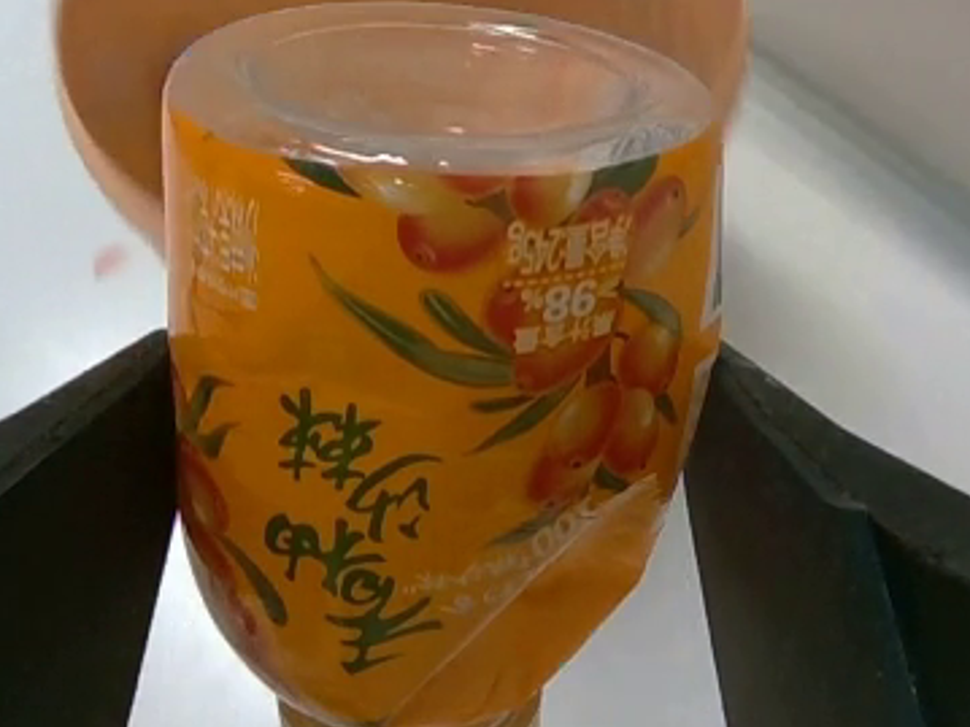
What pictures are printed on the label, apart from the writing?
The label shows clusters of red and orange berries with long green leaves.
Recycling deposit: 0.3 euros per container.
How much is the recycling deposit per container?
0.3 euros
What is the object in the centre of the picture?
An upside-down juice bottle
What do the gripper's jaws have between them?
A bottle with an orange label
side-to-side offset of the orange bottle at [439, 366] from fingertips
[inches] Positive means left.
-0.1
